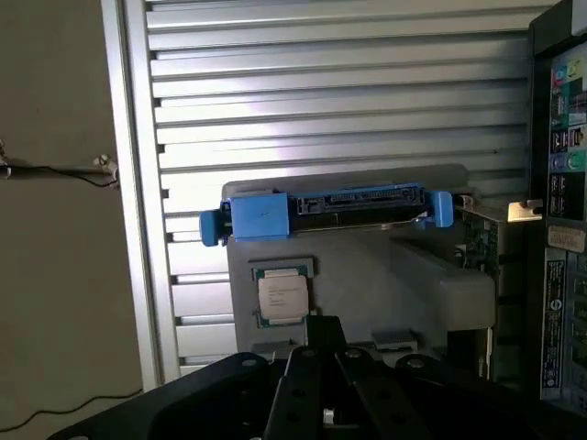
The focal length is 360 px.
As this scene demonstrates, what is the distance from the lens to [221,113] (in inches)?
12.24

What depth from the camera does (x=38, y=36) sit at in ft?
3.562

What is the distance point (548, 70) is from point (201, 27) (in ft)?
0.945

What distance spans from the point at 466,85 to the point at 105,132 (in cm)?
109.4

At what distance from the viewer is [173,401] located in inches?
3.29

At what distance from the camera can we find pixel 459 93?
31.1cm

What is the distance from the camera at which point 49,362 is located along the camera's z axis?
1.189m

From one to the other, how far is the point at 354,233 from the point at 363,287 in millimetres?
49

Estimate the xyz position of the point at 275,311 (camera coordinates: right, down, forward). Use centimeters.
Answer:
(-1.5, 7.4, 30.7)

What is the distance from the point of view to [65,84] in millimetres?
1097

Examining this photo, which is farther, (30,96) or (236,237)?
(30,96)

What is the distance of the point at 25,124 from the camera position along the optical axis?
1.114 m

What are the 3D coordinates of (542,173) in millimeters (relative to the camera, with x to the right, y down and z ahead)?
(209, -42, 299)

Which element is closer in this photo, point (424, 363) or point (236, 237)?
point (424, 363)

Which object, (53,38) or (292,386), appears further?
(53,38)

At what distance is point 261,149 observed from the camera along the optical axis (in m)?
0.314

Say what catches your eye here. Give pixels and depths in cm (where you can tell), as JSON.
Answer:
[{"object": "cpu", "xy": [283, 295], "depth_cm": 30.6}, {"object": "matt grey plastic holder", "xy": [395, 283]}, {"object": "table", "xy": [348, 91], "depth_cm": 31.0}, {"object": "drive brackets", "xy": [261, 214], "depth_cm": 16.1}]

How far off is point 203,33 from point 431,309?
279mm
